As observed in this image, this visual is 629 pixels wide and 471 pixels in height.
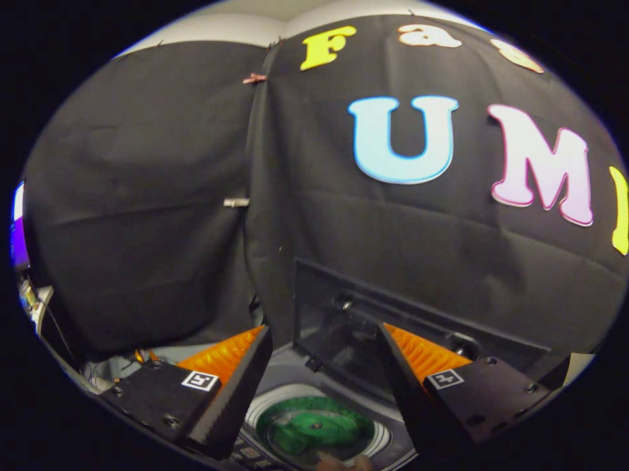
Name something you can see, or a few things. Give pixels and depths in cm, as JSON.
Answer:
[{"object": "washing machine", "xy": [288, 369], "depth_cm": 32.0}, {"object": "lid", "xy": [360, 327], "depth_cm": 25.0}]

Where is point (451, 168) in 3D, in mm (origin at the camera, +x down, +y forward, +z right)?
(-204, 444, 348)

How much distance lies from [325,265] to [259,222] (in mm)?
371

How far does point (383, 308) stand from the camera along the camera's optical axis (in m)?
0.228

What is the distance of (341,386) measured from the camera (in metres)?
0.274

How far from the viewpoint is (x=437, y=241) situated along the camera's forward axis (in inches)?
19.76

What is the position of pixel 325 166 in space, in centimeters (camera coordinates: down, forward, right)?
(-27.1, 69.7, 3.4)

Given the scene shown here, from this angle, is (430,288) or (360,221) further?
(360,221)

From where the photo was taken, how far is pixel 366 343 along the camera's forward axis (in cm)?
24.4

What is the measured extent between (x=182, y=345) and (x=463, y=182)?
1.597 meters

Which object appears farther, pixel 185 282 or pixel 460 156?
pixel 185 282

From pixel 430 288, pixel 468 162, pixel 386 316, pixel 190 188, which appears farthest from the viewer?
pixel 190 188

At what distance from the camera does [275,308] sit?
3.349 ft

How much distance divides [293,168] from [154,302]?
0.962 meters

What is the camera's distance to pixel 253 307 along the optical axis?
3.858 ft

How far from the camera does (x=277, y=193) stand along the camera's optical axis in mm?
871

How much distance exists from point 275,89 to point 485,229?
3.528 feet

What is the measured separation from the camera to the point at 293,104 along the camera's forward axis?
734 mm
